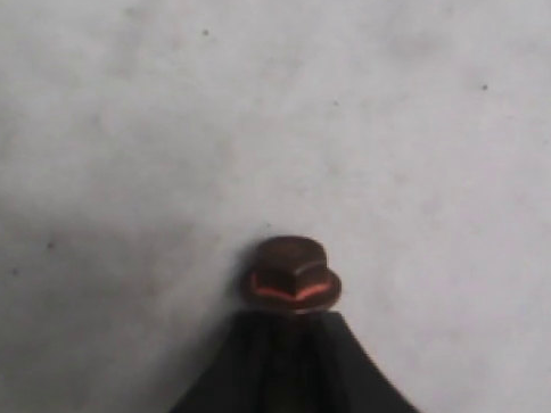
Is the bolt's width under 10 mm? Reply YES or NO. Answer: NO
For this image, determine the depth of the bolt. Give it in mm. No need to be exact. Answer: 108 mm
